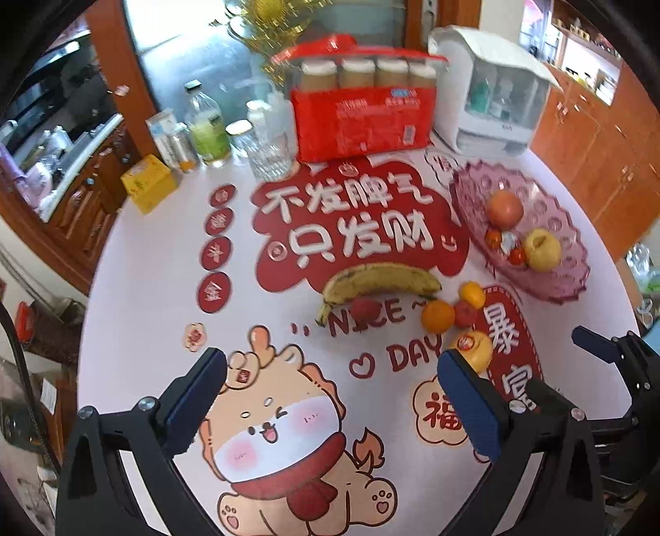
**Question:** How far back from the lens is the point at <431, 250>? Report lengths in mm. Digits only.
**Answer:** 345

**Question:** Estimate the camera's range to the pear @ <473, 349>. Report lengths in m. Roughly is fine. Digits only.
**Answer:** 0.22

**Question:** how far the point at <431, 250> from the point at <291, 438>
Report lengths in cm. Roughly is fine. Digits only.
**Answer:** 31

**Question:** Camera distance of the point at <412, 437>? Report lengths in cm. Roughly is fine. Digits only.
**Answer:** 23

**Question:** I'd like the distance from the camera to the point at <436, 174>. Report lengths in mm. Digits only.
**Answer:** 431

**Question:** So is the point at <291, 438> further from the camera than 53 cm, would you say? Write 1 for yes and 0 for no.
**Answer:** 0

